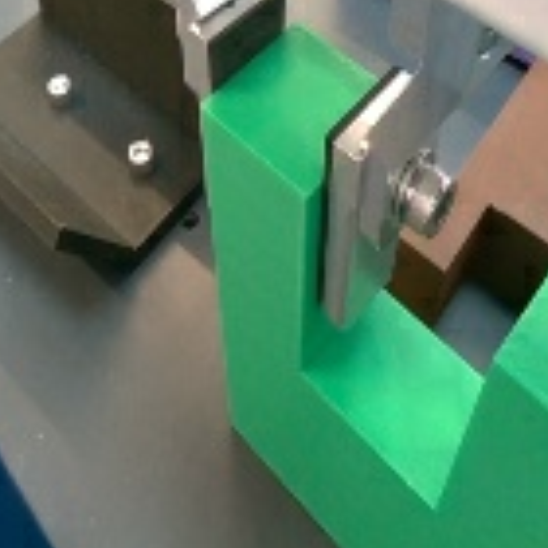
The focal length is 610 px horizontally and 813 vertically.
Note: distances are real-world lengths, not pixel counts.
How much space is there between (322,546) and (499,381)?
0.097m

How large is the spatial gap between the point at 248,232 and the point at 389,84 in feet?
0.136

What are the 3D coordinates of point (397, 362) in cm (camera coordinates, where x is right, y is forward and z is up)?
(3.2, 15.9, -1.7)

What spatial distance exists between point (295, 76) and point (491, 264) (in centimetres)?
11.9

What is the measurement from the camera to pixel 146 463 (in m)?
0.198

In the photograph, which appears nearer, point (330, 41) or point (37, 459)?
point (37, 459)

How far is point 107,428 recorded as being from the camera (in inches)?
8.01

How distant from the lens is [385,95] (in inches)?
4.74

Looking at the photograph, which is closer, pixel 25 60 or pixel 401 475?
pixel 401 475

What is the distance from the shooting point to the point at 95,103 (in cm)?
27.3

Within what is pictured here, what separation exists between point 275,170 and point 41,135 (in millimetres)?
172

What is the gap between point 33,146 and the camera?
0.852ft

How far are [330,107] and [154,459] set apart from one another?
11.0 centimetres

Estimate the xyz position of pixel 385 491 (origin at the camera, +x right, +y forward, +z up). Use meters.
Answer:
(0.028, 0.152, -0.041)

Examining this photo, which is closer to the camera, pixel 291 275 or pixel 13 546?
pixel 13 546

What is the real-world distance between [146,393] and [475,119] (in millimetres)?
172

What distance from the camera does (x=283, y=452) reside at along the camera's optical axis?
18.5cm

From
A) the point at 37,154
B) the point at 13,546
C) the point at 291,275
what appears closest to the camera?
the point at 13,546

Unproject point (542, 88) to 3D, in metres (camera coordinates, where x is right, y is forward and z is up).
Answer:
(0.104, 0.243, 0.053)

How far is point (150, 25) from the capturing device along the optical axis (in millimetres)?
248

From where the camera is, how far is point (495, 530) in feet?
0.410

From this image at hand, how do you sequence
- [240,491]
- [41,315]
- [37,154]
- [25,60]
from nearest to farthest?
1. [240,491]
2. [41,315]
3. [37,154]
4. [25,60]

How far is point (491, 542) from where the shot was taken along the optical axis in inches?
5.03
